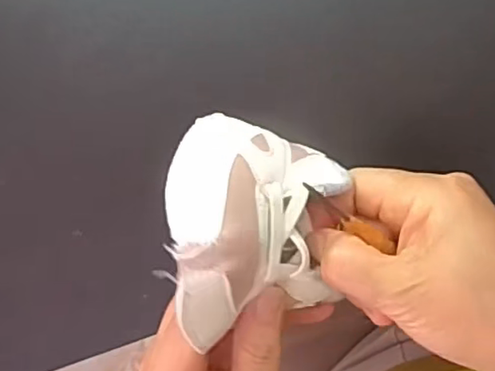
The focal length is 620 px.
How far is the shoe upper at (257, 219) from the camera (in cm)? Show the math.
Endpoints: (205, 115), (205, 353)
True span ~ 9.4 cm
Span in the image = 353 - 115 = 238 px
Distance = focal length * true span / span in the image = 620 * 9.4 / 238 = 24.5 cm
